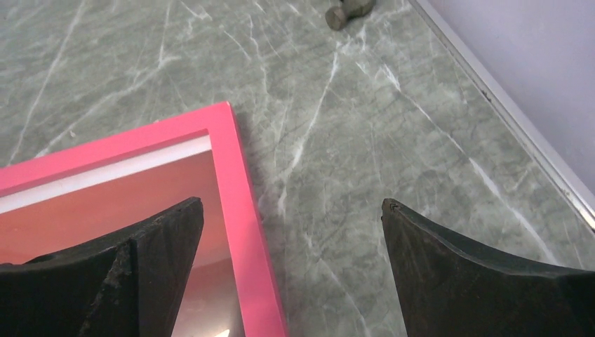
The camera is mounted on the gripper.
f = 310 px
Question: Distance of the pink rail located at column 242, row 203 from the lens?
A) 20.0 centimeters B) 38.7 centimeters
Answer: A) 20.0 centimeters

Question: Distance of the point at column 322, row 175 from the lens?
A) 64.5 centimeters B) 22.4 centimeters C) 109.5 centimeters D) 38.1 centimeters
Answer: B) 22.4 centimeters

Question: Distance of the point at column 41, row 192 from the lens?
A) 13.2 centimeters B) 23.5 centimeters C) 41.9 centimeters
Answer: B) 23.5 centimeters

Question: Distance of the point at column 332, row 20 from the lens?
A) 6.1 centimeters B) 29.3 centimeters C) 13.3 centimeters
Answer: B) 29.3 centimeters

Question: Distance of the point at column 154, row 187 from the lens?
A) 15.6 centimeters B) 10.5 centimeters C) 23.2 centimeters
Answer: C) 23.2 centimeters

Question: Distance of the point at column 339, row 88 from the lens?
A) 12.4 centimeters B) 54.9 centimeters C) 115.5 centimeters D) 26.1 centimeters
Answer: D) 26.1 centimeters

Question: Verify: the point at column 50, row 62 has smaller depth from the camera than the point at column 241, row 283.
A) Yes B) No
Answer: B) No

